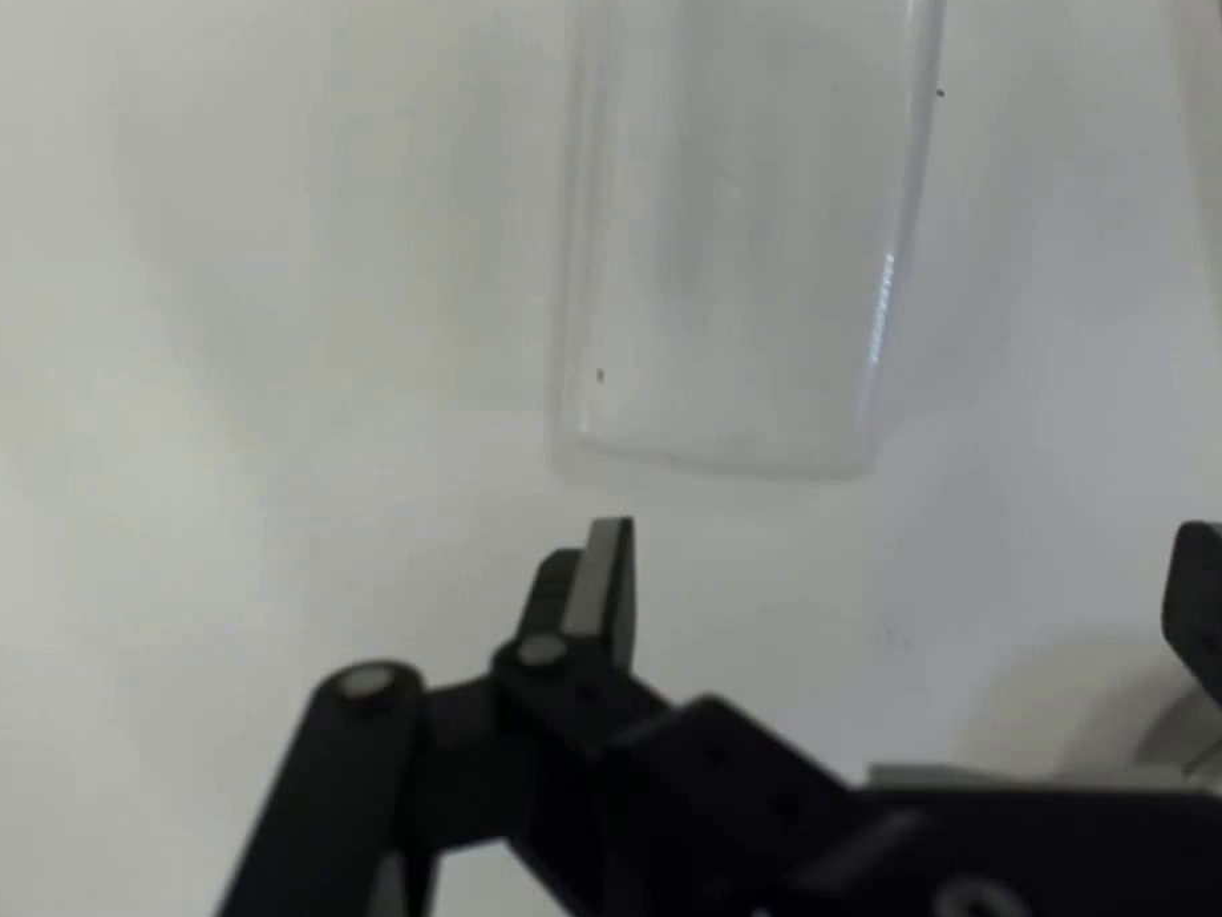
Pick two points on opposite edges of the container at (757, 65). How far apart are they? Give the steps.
True size ~ 10.3 cm
Edge pixels: (568, 189), (913, 226)
Size in pixels = sqrt((913 - 568)**2 + (226 - 189)**2) = 347 px
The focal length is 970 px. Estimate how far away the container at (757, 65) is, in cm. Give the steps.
Depth = focal length * true size / size in pixels = 970 * 10.3 / 347 = 28.8 cm
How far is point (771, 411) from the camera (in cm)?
29.7
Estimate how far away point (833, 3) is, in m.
0.274
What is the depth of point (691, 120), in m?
0.284
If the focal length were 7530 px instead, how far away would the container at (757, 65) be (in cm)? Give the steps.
Depth = focal length * true size / size in pixels = 7530 * 10.3 / 347 = 223.5 cm
